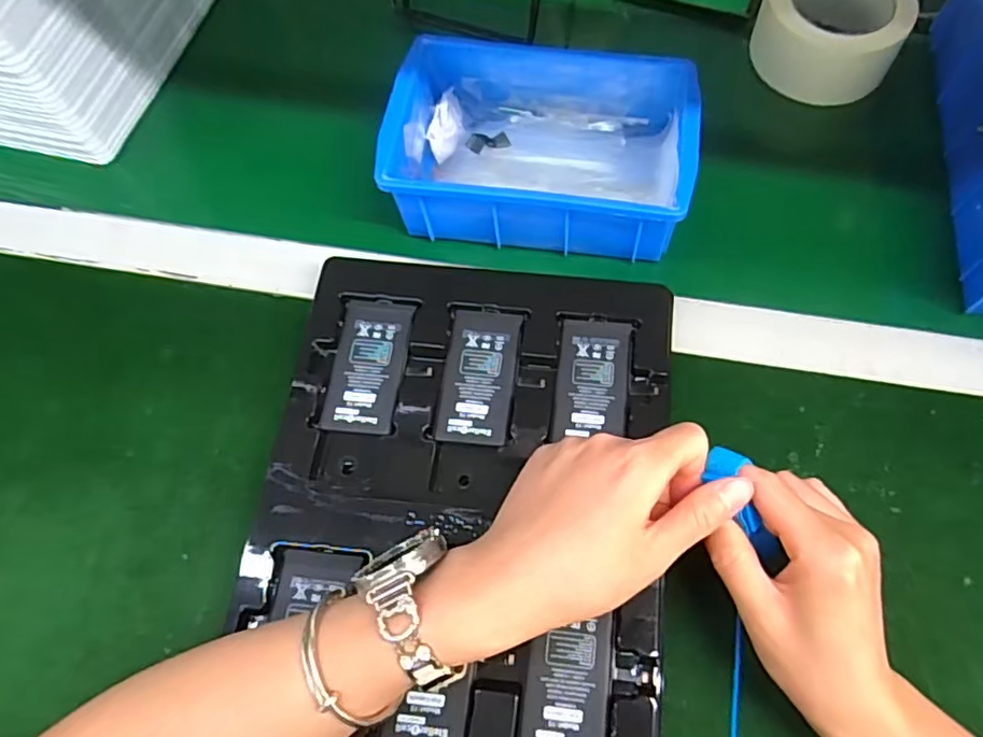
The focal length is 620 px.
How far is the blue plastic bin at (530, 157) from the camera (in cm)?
43.7
